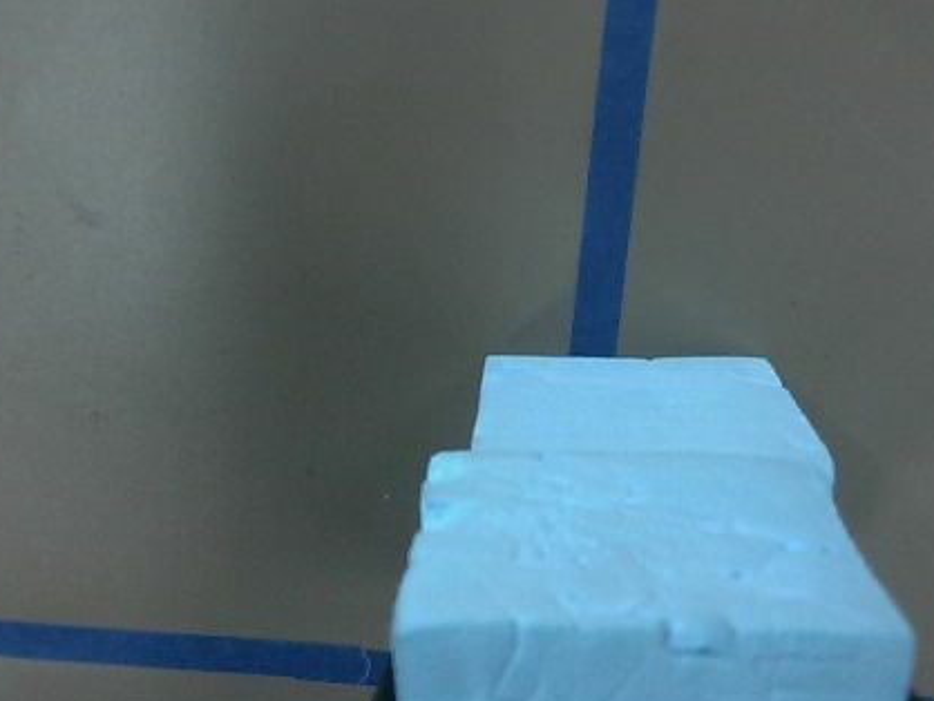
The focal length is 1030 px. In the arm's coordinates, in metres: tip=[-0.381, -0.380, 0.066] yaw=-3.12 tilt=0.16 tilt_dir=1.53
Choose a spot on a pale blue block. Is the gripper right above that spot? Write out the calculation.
Pale blue block: pixel (651, 641)
Where the gripper would land: (624, 657)
Offset right in the picture ≈ 0.000 m
Offset up in the picture ≈ 0.022 m
Picture right, in the arm's axes = (cos(yaw), sin(yaw)) = (cos(-3.12), sin(-3.12)) = (-1.000, -0.022)
Picture up, in the arm's axes = (-sin(yaw), cos(yaw)) = (0.022, -1.000)
Move = offset right × picture right + offset up × picture up = 0.000 × (-1.000, -0.022) + 0.022 × (0.022, -1.000) = (0.000, -0.022) m
Target = tip + move = (-0.381, -0.380) + (0.000, -0.022) = (-0.381, -0.402) m
Distance to move = √(0.000² + (-0.022)²) = 0.022 m
Lined up (within 0.02 m)? 0.022 ≥ 0.02, so no
